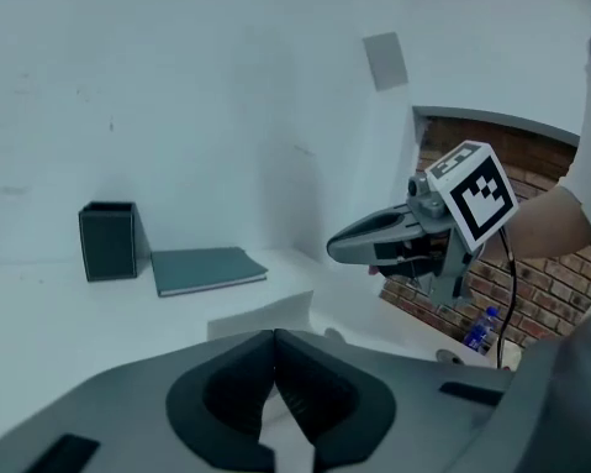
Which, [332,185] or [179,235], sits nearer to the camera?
[179,235]

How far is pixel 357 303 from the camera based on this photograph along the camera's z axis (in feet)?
1.303

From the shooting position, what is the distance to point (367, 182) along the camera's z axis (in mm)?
792

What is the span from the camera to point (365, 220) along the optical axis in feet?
0.773

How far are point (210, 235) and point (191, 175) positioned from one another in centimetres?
14.9

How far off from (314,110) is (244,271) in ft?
1.691

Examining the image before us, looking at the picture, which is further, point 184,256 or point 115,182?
point 184,256

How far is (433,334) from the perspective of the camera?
331 mm

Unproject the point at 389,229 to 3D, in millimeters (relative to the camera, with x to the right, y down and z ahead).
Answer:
(96, -8, 182)

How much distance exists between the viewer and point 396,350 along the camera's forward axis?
10.67 inches

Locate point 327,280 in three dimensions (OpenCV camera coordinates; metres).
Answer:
(0.083, 0.114, 0.471)

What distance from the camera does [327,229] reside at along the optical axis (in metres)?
0.753

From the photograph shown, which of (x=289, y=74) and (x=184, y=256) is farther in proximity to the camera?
(x=289, y=74)

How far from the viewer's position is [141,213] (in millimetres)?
304

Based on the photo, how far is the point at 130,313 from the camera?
7.58 inches

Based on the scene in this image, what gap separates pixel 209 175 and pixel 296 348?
407 millimetres

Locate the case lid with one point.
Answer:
[259, 320]

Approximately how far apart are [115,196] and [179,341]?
0.299 meters
